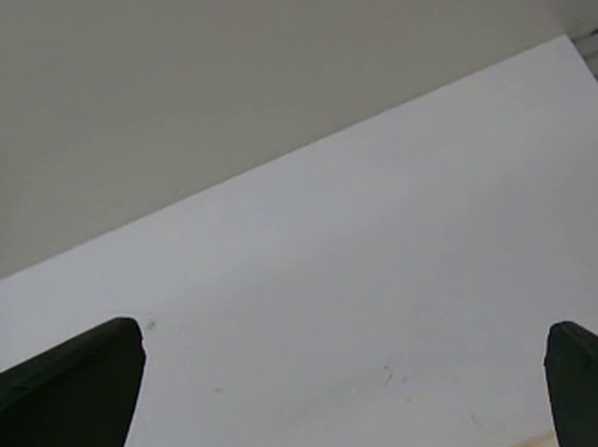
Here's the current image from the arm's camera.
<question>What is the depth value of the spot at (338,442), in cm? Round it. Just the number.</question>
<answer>61</answer>
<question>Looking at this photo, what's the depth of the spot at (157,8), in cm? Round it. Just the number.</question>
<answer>61</answer>
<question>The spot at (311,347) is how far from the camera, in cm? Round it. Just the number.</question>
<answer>67</answer>
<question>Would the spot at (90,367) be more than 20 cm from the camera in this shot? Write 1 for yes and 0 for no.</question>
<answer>0</answer>
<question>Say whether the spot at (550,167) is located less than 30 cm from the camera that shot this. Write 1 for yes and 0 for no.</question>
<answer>0</answer>
